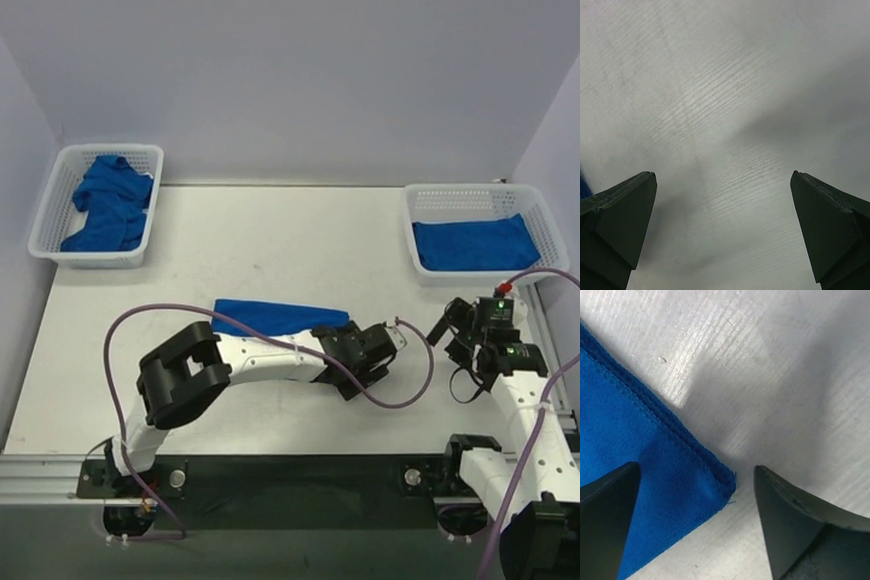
The lateral correction needed for the folded towel at x=596, y=444 is to the left.
